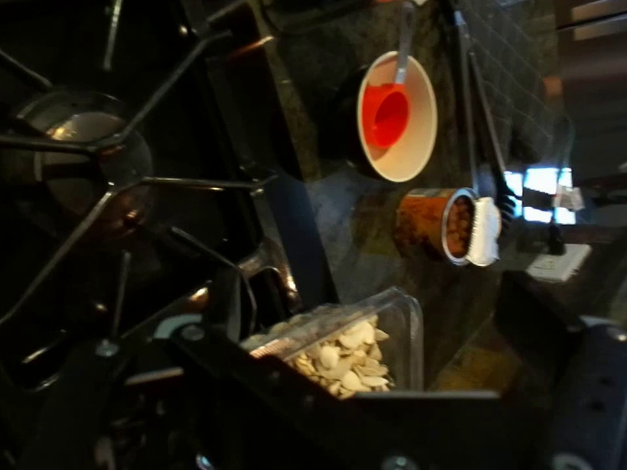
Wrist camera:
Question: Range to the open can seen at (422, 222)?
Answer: ~0.517 meters.

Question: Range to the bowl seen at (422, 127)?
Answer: ~0.464 meters.

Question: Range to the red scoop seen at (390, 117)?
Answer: ~0.450 meters.

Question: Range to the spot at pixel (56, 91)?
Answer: ~0.288 meters.

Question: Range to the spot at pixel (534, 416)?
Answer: ~0.090 meters.

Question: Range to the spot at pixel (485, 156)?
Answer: ~0.621 meters.

